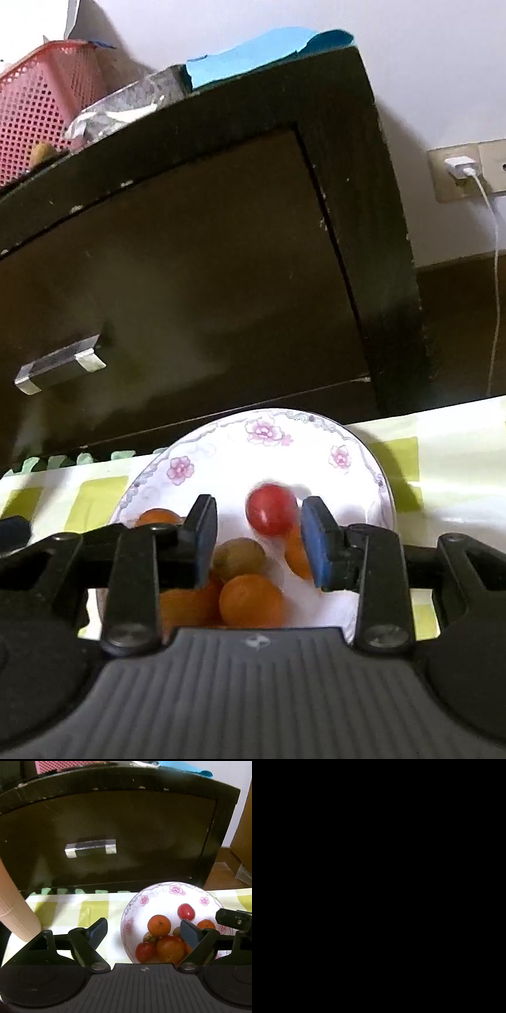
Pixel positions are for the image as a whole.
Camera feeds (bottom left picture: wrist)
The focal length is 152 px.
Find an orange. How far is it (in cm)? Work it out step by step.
Position in the image: (159, 925)
Edge pixels: (147, 928), (170, 923)
Span in pixels = sqrt((170 - 147)**2 + (928 - 923)**2) = 24 px
Physical span ~ 3.4 cm
Depth = focal length * physical span / span in pixels = 152 * 3.4 / 24 = 21.5 cm
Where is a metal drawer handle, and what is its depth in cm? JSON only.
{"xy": [90, 849], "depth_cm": 24.3}
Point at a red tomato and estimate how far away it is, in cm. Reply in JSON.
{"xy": [186, 911], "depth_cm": 25.3}
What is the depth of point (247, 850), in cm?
68.6
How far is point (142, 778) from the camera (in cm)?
18.5
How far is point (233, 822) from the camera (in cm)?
71.5
